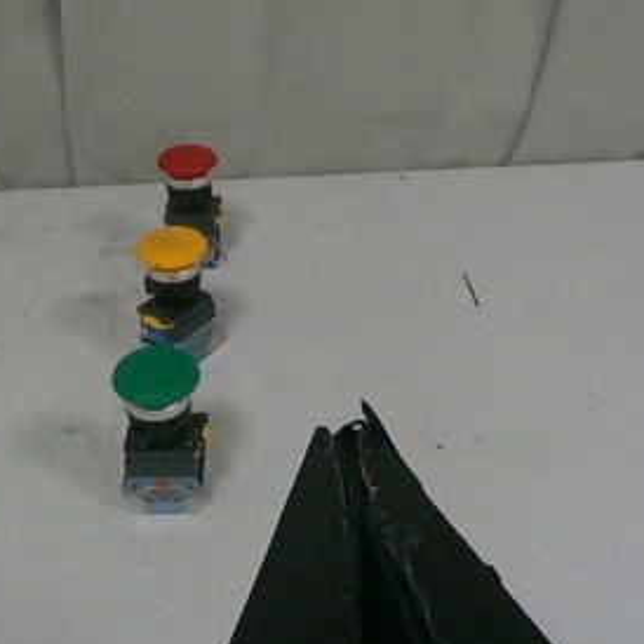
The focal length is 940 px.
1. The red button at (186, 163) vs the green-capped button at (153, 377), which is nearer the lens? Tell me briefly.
The green-capped button.
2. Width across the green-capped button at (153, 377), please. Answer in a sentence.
That'd be about 3.6 cm.
